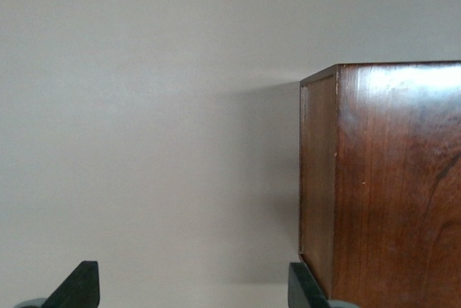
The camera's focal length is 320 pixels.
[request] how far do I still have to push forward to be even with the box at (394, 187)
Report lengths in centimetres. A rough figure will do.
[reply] about 25 centimetres
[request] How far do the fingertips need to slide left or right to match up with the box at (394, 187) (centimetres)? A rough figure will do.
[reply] right by 24 centimetres
